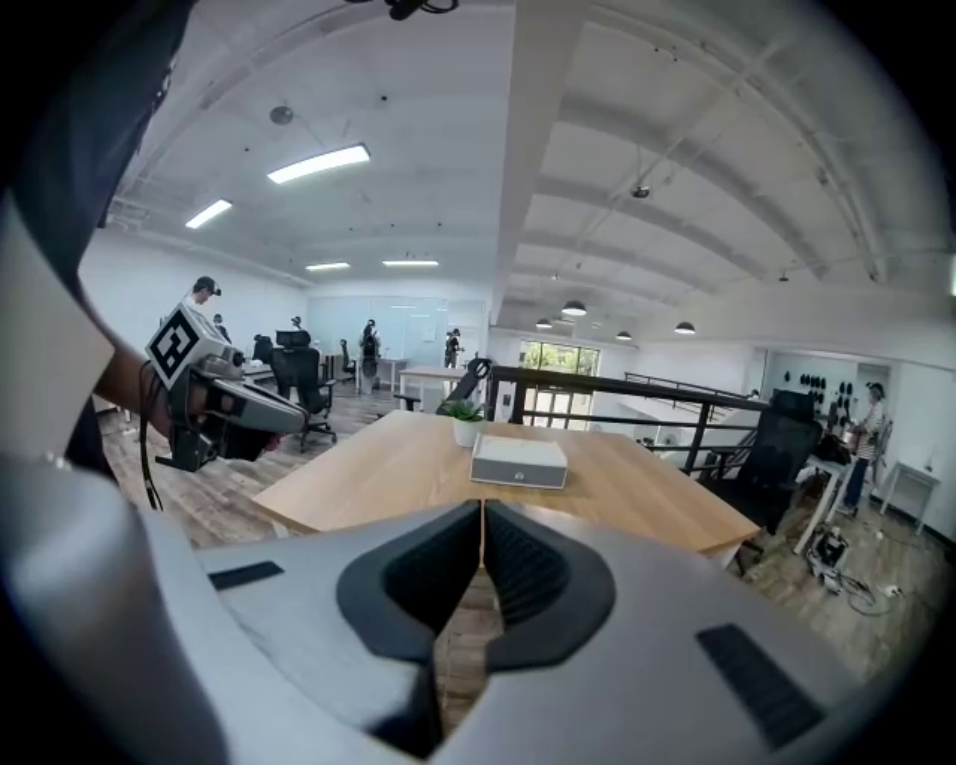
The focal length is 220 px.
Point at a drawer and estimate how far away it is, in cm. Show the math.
Position in the image: (517, 475)
Edge pixels: (473, 456), (566, 468)
Span in pixels = sqrt((566 - 473)^2 + (468 - 456)^2) = 94 px
Real span ≈ 24.2 cm
Distance from the camera = focal length * real span / span in pixels = 220 * 24.2 / 94 = 56.6 cm
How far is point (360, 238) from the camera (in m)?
4.220
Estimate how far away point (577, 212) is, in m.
2.949
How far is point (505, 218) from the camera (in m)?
1.531
